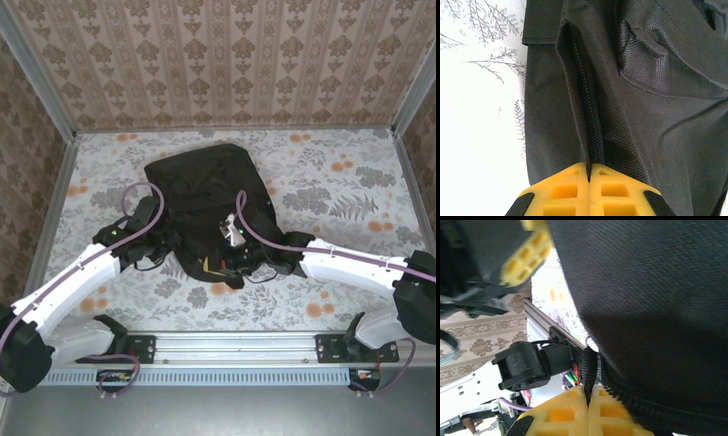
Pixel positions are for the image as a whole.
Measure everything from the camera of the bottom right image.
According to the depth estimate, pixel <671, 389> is 0.06 meters from the camera.
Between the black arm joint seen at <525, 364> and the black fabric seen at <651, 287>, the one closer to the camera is the black fabric.
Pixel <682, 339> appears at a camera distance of 0.06 meters.
